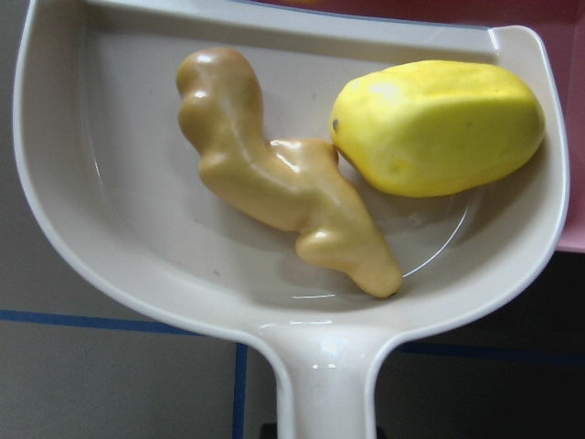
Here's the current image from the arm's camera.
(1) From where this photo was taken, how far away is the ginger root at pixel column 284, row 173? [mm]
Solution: 181 mm
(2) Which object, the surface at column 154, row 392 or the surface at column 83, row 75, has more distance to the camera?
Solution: The surface at column 154, row 392
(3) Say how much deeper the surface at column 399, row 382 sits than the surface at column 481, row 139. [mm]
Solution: 188 mm
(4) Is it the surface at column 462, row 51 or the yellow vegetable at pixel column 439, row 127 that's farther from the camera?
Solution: The surface at column 462, row 51
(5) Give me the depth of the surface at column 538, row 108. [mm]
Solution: 190 mm
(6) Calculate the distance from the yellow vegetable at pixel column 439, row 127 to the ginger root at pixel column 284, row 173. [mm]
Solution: 68 mm
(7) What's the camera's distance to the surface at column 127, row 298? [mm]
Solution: 150 mm
